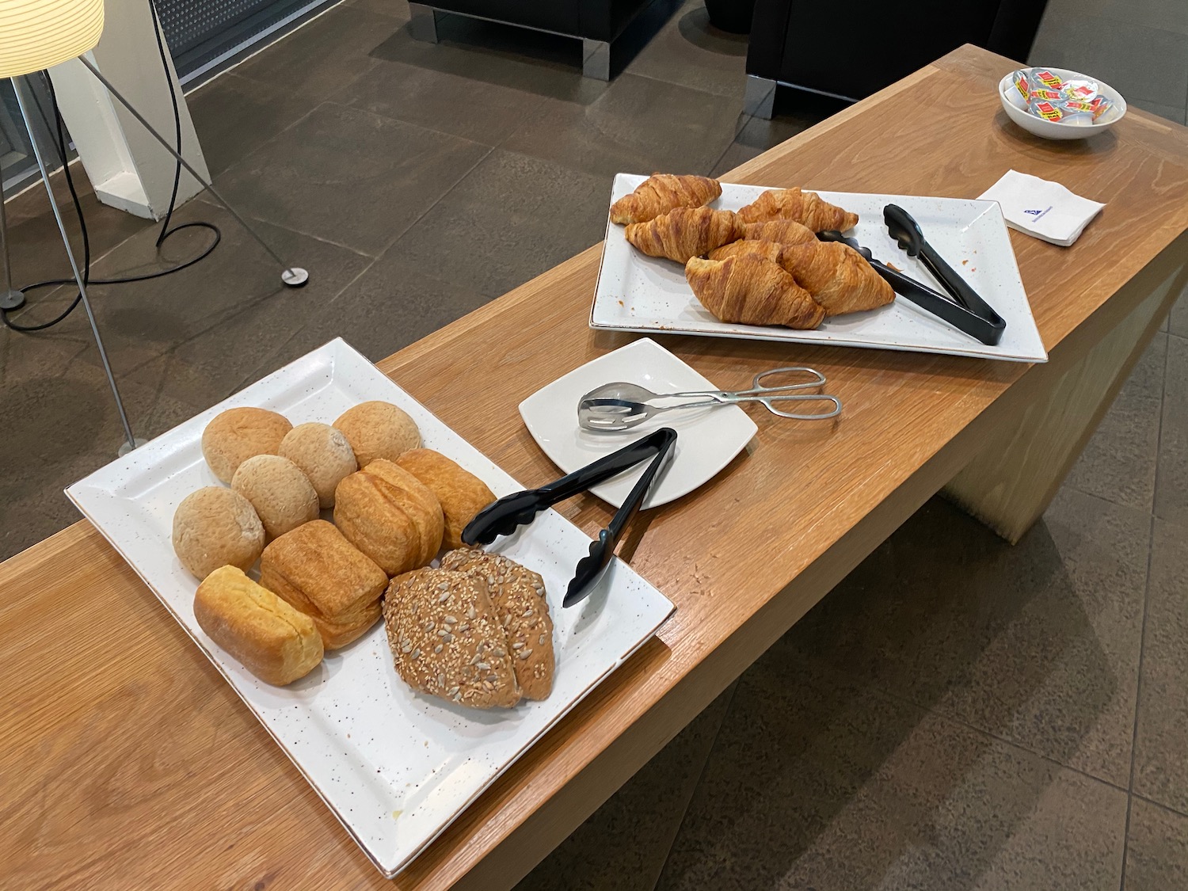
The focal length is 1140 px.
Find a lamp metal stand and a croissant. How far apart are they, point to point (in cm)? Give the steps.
Lamp metal stand: at (73, 266), depth: about 154.4 cm
Croissant: at (752, 292), depth: about 98.0 cm
Offset in the image plane: about 85.1 cm
Depth offset = 154.4 - 98.0 = 56.4 cm
Straight-line distance = sqrt(offset in the image plane^2 + depth offset^2) = sqrt(85.1^2 + 56.4^2) = 102.1 cm
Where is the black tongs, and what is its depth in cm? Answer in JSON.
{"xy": [572, 486], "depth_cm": 85.4}
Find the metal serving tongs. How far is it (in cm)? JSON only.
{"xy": [639, 399], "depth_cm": 94.0}
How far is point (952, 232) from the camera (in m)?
1.119
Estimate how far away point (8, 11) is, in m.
1.279
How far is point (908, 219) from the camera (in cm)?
108.4
